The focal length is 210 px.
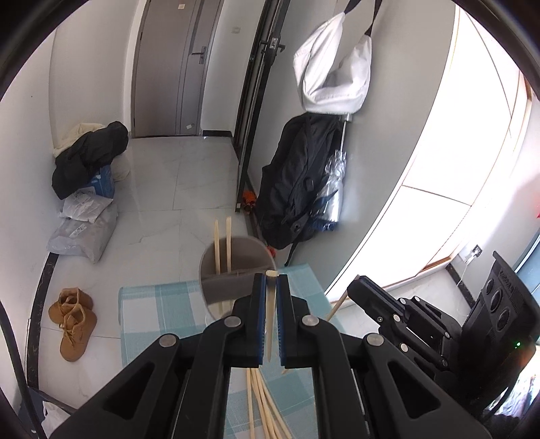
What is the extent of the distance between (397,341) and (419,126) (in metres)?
0.409

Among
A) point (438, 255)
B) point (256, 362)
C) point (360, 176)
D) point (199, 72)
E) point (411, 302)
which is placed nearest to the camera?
point (256, 362)

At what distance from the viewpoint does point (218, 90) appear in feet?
6.251

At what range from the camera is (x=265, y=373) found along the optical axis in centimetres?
30.6

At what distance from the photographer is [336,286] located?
67.7 centimetres

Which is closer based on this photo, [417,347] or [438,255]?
[417,347]

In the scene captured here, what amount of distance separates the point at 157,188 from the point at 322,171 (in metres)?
1.231

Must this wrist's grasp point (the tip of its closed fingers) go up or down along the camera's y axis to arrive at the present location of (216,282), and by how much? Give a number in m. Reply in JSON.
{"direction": "down", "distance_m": 0.039}

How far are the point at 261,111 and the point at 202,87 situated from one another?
1.378m

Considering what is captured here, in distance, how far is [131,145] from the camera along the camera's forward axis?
1.770 m

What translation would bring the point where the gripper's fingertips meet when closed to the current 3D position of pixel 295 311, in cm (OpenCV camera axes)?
(1.2, 0.2, -4.3)

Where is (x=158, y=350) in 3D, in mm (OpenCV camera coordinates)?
(-41, 44, 59)

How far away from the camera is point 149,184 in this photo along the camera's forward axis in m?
1.329

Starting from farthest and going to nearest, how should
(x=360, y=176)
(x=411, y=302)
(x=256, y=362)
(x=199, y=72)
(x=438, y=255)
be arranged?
1. (x=199, y=72)
2. (x=438, y=255)
3. (x=360, y=176)
4. (x=411, y=302)
5. (x=256, y=362)

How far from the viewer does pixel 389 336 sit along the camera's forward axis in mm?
118

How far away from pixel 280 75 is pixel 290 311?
108.4 cm

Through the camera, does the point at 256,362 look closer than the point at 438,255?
Yes

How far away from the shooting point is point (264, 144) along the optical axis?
1.090 m

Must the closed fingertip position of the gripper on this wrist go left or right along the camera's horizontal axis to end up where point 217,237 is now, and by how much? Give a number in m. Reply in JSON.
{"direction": "left", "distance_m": 0.070}

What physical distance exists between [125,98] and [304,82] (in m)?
2.314

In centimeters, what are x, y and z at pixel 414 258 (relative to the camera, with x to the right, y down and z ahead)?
(67.4, 12.9, 79.0)

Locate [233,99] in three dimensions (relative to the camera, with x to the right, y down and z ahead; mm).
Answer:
(-417, -1501, 2025)

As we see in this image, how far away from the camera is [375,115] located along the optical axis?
1.341ft

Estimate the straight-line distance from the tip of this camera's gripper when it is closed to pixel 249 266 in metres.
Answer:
0.194

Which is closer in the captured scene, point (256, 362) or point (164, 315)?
point (256, 362)

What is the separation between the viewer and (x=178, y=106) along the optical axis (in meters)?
1.898

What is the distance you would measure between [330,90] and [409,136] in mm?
208
